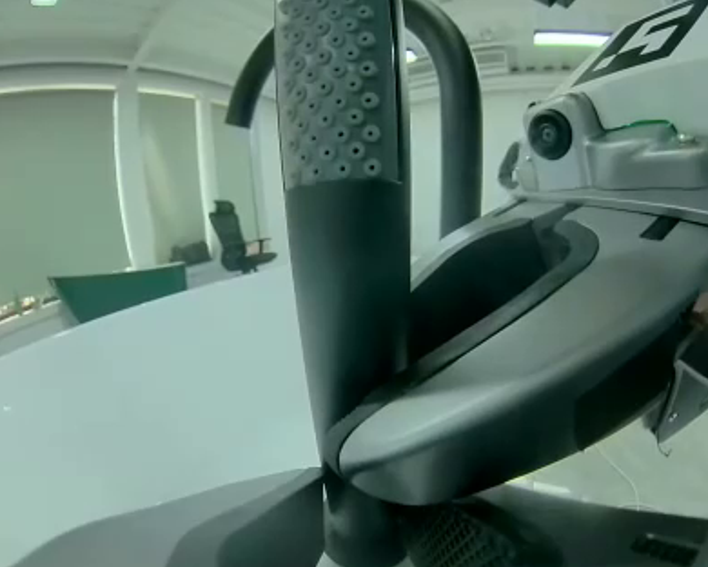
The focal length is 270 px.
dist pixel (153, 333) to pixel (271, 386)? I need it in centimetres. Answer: ~35.1cm
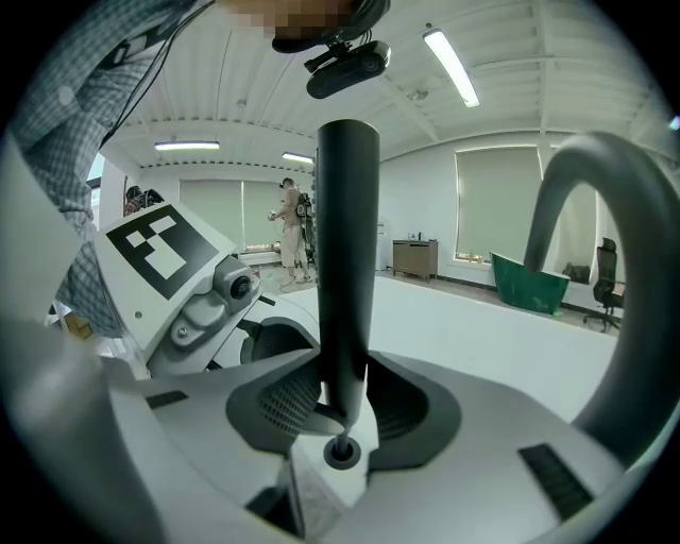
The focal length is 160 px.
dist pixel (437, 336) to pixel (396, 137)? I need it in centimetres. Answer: ~377.8cm
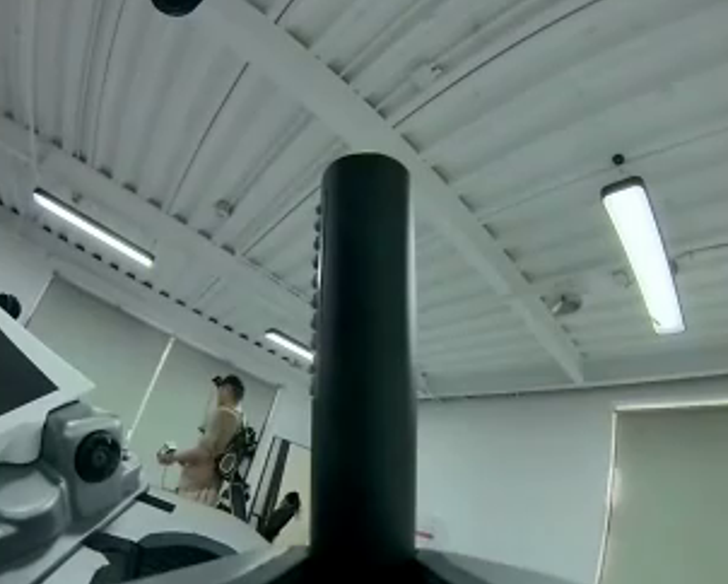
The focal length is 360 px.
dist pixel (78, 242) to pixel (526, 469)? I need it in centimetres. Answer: ~563.9cm
